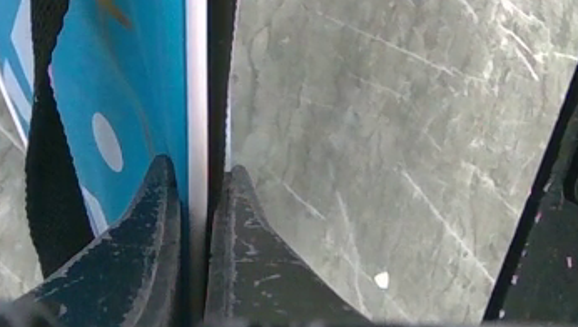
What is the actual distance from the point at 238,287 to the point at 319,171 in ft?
0.938

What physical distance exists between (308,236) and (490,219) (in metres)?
0.114

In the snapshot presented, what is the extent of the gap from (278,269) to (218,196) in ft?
0.105

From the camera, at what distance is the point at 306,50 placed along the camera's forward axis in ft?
1.170

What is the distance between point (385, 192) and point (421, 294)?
0.062 m

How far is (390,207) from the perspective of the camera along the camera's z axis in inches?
15.36

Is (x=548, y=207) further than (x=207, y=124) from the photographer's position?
Yes

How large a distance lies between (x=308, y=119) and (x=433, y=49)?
83 millimetres

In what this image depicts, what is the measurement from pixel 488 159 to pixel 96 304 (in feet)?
1.185

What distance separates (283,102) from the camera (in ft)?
1.165

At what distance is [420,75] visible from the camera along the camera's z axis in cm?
38.8

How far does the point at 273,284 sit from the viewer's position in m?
0.086

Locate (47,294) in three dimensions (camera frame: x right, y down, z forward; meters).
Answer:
(-0.027, 0.014, 0.080)

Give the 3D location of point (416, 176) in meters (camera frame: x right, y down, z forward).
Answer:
(0.068, 0.006, 0.395)

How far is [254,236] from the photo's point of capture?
101 mm

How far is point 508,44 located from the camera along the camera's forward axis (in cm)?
41.0

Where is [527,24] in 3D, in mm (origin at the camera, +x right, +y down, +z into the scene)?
(135, -80, 414)

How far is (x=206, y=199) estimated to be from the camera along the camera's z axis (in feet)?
0.386

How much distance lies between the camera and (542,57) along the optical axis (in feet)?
1.380
